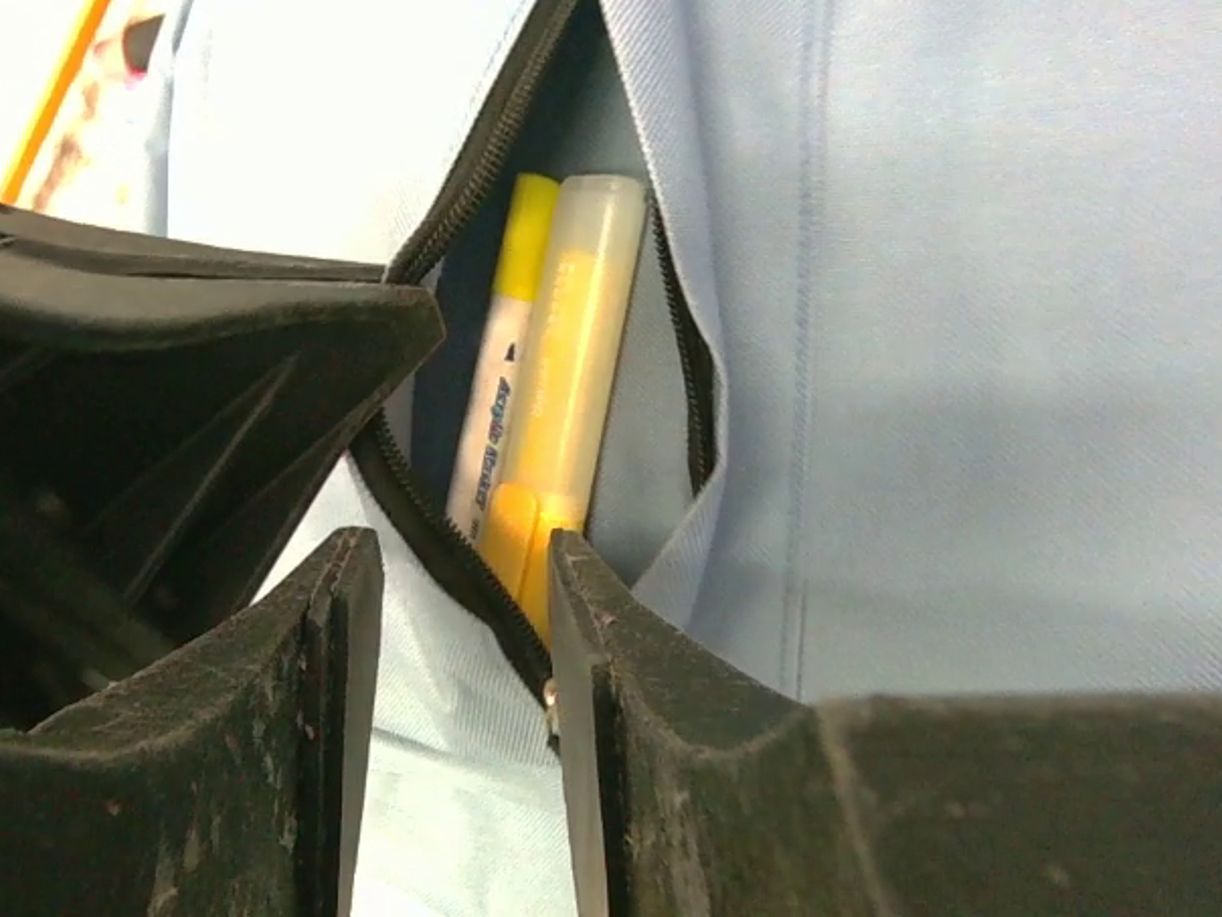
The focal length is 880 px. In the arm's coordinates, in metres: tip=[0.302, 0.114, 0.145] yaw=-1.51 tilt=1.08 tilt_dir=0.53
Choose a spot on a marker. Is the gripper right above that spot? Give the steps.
Marker: pixel (539, 503)
Where the gripper would land: (461, 547)
Offset right in the picture ≈ -0.020 m, after correcting for the viewing angle (in raw pixels, the point is right of the landing spot)
Offset up in the picture ≈ 0.004 m
Picture right, in the arm's axes = (cos(yaw), sin(yaw)) = (cos(-1.51), sin(-1.51)) = (0.061, -0.998)
Picture up, in the arm's axes = (-sin(yaw), cos(yaw)) = (0.998, 0.061)
Move = offset right × picture right + offset up × picture up = -0.020 × (0.061, -0.998) + 0.004 × (0.998, 0.061) = (0.003, 0.020) m
New position = tip + move = (0.302, 0.114) + (0.003, 0.020) = (0.305, 0.134) m
Distance to move = √(0.003² + 0.020²) = 0.02022 m
Lined up (within 0.02 m)? 0.02022 ≥ 0.02, so no
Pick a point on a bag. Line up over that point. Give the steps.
Bag: pixel (972, 466)
Where the gripper would land: (461, 547)
Offset right in the picture ≈ 0.062 m
Offset up in the picture ≈ 0.012 m
Picture right, in the arm's axes = (cos(yaw), sin(yaw)) = (cos(-1.51), sin(-1.51)) = (0.061, -0.998)
Picture up, in the arm's axes = (-sin(yaw), cos(yaw)) = (0.998, 0.061)
Move = offset right × picture right + offset up × picture up = 0.062 × (0.061, -0.998) + 0.012 × (0.998, 0.061) = (0.016, -0.061) m
New position = tip + move = (0.302, 0.114) + (0.016, -0.061) = (0.318, 0.053) m
Distance to move = √(0.016² + (-0.061)²) = 0.063 m
Already lined up (within 0.02 m)? 0.063 ≥ 0.02, so no
